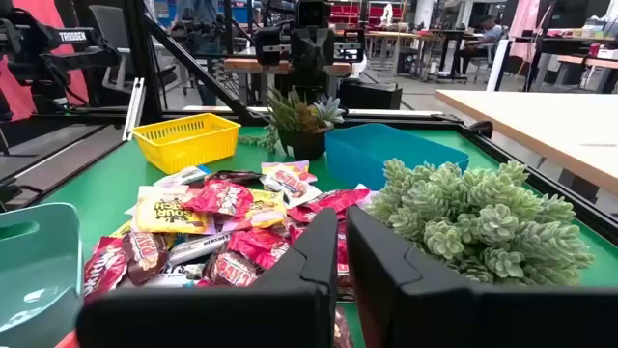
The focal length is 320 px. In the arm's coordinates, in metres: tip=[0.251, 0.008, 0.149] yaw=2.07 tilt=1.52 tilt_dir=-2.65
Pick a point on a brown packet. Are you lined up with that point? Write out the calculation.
Brown packet: at (145, 249)
Where the gripper would land if lowered vertically: below the image
Offset right in the image ~ -0.156 m
Offset up in the image ~ 0.143 m
Image right, in the arm's axes = (cos(yaw), sin(yaw)) = (cos(2.07), sin(2.07)) = (-0.479, 0.878)
Image up, in the arm's axes = (-sin(yaw), cos(yaw)) = (-0.878, -0.479)
Move = offset right * image right + offset up * image up = -0.156 * (-0.479, 0.878) + 0.143 * (-0.878, -0.479) = (-0.051, -0.205) m
Goal = tip + move = (0.251, 0.008) + (-0.051, -0.205) = (0.200, -0.197) m
Distance to move = sqrt((-0.051)**2 + (-0.205)**2) = 0.211 m
Lined up (within 0.02 m)? 0.211 >= 0.02, so no
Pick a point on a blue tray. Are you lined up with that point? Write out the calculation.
Blue tray: at (404, 146)
Where the gripper would land if lowered vertically: below the image
Offset right in the image ~ 0.153 m
Offset up in the image ~ 0.402 m
Image right, in the arm's axes = (cos(yaw), sin(yaw)) = (cos(2.07), sin(2.07)) = (-0.479, 0.878)
Image up, in the arm's axes = (-sin(yaw), cos(yaw)) = (-0.878, -0.479)
Move = offset right * image right + offset up * image up = 0.153 * (-0.479, 0.878) + 0.402 * (-0.878, -0.479) = (-0.426, -0.058) m
Goal = tip + move = (0.251, 0.008) + (-0.426, -0.058) = (-0.175, -0.050) m
Distance to move = sqrt((-0.426)**2 + (-0.058)**2) = 0.430 m
Lined up (within 0.02 m)? 0.430 >= 0.02, so no
